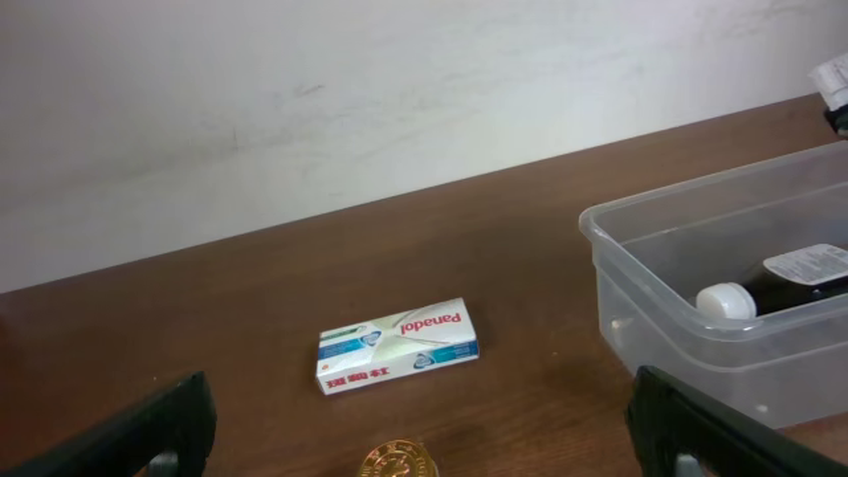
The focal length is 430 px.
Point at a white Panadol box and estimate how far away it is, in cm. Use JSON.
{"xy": [396, 346], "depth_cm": 32.6}
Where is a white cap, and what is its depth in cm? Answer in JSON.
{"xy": [726, 302], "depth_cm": 28.7}
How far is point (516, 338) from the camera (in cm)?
34.2
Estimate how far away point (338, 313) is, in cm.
42.2
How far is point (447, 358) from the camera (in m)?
0.33
